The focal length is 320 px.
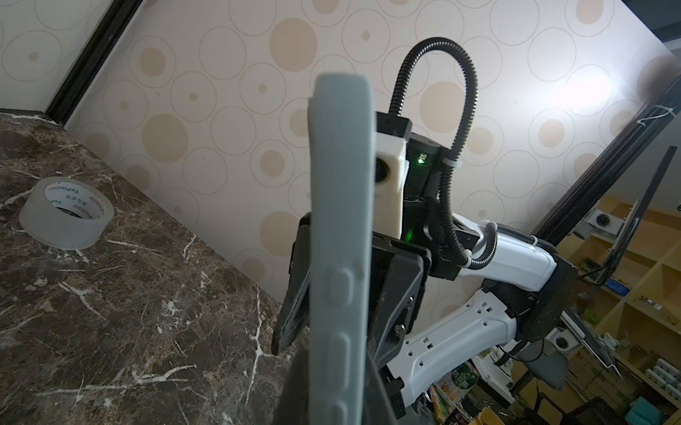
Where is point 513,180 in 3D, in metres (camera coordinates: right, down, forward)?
(0.394, -0.071, 0.741)

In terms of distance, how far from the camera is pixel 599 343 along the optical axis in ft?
2.102

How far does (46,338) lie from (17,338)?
2.3 centimetres

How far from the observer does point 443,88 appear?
690 mm

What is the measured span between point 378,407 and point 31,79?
32.89 inches

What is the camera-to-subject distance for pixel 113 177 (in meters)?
0.618

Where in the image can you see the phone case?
(339, 244)

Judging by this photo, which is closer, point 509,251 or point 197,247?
point 509,251

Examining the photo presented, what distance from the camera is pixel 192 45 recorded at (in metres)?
0.659

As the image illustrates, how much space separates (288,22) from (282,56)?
0.067 meters

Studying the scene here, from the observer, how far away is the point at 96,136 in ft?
2.284

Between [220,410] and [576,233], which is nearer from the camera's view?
[220,410]

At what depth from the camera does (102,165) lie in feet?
2.035

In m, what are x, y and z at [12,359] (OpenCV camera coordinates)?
(-0.309, 0.129, 0.299)

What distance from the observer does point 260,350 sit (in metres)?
0.555

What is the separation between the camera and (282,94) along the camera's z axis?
687mm

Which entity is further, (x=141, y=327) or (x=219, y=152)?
(x=219, y=152)

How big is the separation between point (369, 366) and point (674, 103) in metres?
0.946
